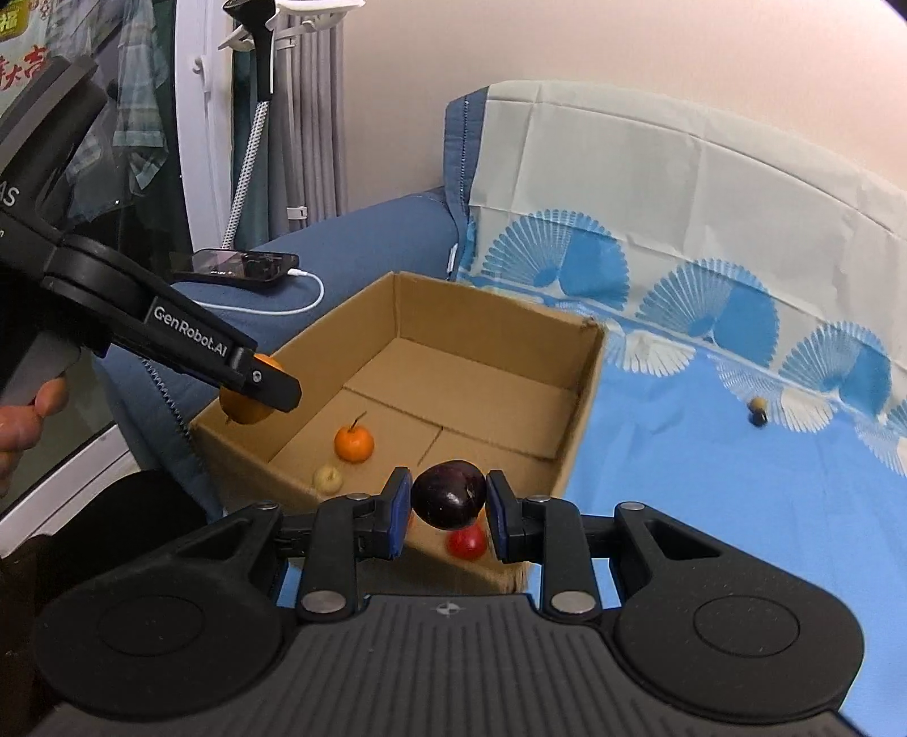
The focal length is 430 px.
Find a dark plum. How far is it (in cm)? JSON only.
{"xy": [449, 495], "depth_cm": 13.3}
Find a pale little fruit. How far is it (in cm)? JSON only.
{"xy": [327, 479], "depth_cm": 36.8}
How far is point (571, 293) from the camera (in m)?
0.732
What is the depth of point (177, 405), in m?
0.334
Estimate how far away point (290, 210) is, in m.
0.876
